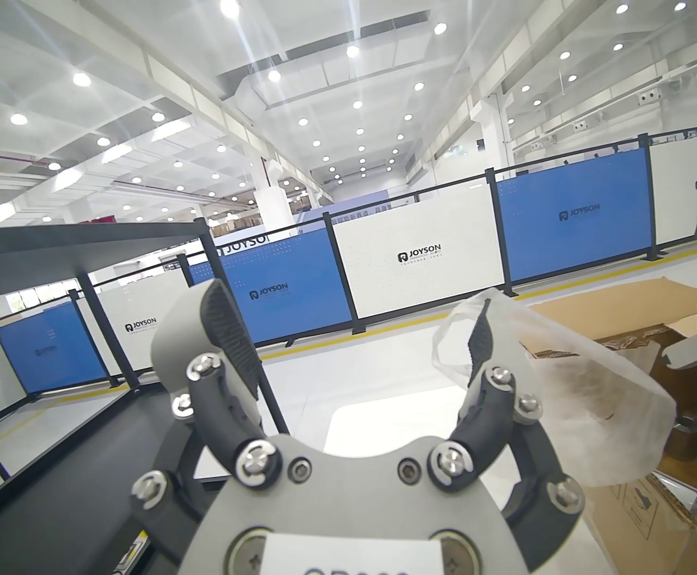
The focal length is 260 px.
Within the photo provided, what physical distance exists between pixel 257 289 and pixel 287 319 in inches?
16.26

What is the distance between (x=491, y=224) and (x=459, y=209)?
0.33 m

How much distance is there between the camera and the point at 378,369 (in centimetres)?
184.0

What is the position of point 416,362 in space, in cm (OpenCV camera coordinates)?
(42.5, 51.5, 179.5)

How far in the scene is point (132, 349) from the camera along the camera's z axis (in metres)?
2.64

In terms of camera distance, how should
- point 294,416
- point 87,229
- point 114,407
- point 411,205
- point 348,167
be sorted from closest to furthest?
point 87,229, point 114,407, point 294,416, point 411,205, point 348,167

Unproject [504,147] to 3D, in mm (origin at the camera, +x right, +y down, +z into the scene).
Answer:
(2851, -2694, 4853)

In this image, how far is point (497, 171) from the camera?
7.214 feet

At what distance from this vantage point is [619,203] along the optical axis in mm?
2222

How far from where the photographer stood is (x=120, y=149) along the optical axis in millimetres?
4143

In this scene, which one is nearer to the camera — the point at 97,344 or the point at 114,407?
the point at 114,407

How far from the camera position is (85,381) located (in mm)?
2774

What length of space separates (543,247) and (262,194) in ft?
17.59

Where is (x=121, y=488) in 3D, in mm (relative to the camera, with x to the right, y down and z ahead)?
(-331, 282, 334)

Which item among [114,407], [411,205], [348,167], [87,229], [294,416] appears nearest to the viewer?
[87,229]

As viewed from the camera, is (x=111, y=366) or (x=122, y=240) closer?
(x=122, y=240)

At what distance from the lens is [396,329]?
7.926ft

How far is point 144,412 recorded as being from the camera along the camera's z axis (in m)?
0.56

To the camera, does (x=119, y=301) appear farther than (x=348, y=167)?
No

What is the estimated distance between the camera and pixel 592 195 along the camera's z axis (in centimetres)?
221.6

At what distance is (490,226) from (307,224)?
1649 mm

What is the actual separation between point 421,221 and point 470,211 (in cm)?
43.1

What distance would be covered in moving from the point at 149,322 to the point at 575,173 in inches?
169.24
